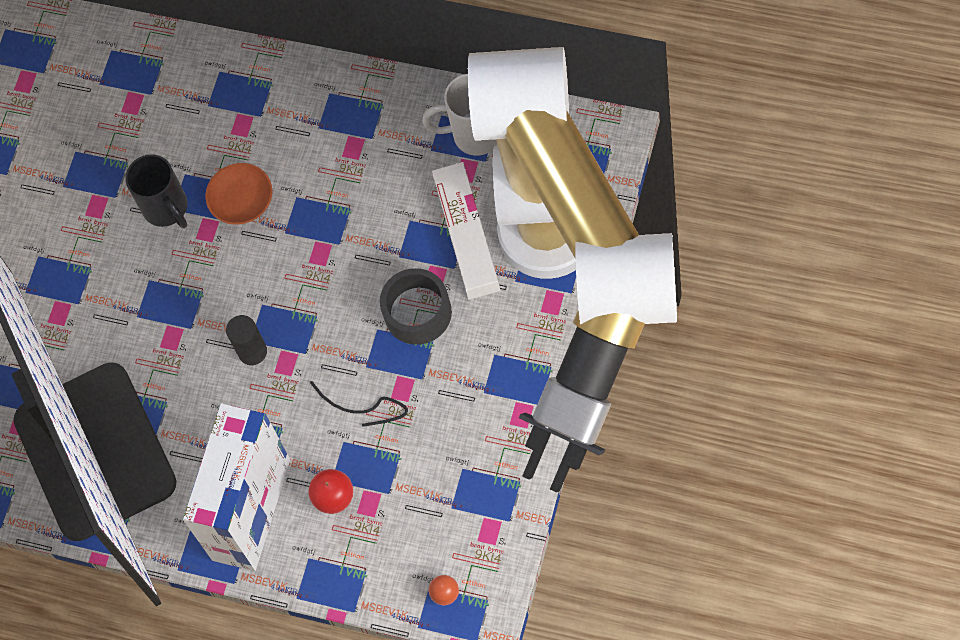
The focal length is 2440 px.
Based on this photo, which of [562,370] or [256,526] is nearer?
[562,370]

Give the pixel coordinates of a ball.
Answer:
[443,590]

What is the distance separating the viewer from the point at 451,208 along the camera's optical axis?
339.1 cm

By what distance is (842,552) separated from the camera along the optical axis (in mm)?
3936

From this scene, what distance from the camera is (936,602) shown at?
389.0 centimetres

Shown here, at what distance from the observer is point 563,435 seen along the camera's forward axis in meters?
2.903

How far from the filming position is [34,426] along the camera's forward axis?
336.0 cm

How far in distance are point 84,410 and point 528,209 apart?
68.3 centimetres

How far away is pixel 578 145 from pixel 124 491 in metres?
0.852

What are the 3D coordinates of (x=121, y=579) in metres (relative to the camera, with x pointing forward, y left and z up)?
(4.041, 0.593, -0.430)

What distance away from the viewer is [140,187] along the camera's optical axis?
345.3cm

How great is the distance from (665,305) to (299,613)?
726mm

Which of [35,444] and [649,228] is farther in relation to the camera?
[649,228]

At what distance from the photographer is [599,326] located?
2.857 meters

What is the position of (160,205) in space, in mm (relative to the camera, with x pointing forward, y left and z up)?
(3402, 445, 160)

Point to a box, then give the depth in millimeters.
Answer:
(237,487), 3106 millimeters

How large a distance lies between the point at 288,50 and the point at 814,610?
4.046 feet

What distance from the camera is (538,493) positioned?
3.262 m
